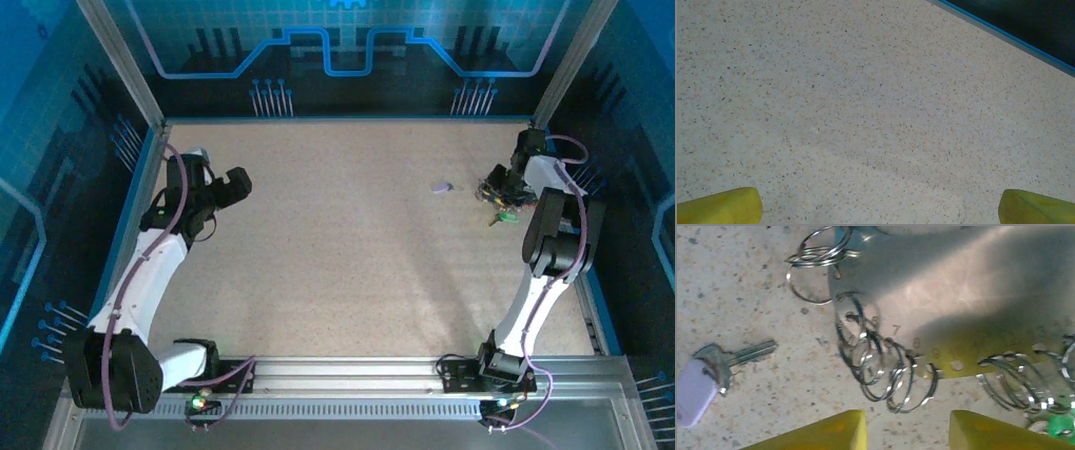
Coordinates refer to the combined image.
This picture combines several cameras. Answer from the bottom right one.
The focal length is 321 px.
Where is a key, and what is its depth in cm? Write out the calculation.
Location: (746, 352)
Opposite edges: (696, 351), (730, 386)
Apparent span = sqrt((730 - 696)**2 + (386 - 351)**2) = 49 px
Physical span ~ 2.5 cm
Distance = focal length * physical span / apparent span = 321 * 2.5 / 49 = 16.4 cm
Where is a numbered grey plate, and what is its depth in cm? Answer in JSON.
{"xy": [991, 295], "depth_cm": 11.6}
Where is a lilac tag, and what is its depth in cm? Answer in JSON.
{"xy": [691, 394], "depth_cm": 16.6}
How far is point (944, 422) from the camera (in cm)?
13.1
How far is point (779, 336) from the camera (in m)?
0.15
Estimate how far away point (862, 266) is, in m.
0.13
